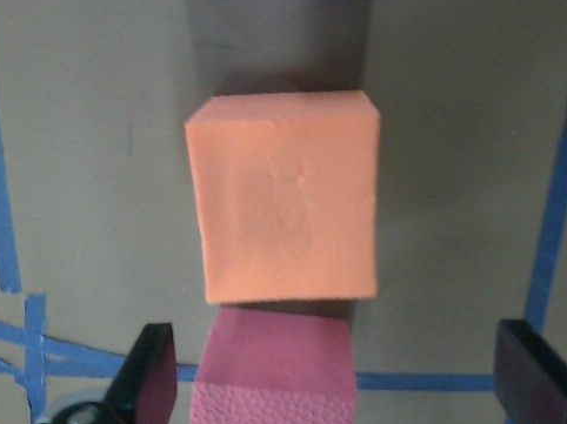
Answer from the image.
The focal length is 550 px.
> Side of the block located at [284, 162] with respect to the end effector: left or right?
Pretty sure it's left.
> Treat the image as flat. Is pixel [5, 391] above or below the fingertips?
Pixel [5, 391] appears below the fingertips in the image.
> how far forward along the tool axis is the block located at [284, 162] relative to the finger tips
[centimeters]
Close to 2.4 centimeters.
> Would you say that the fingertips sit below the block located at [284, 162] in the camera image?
Yes.
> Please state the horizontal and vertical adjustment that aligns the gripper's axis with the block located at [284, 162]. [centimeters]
Move 1.6 centimeters left and 4.7 centimeters up.
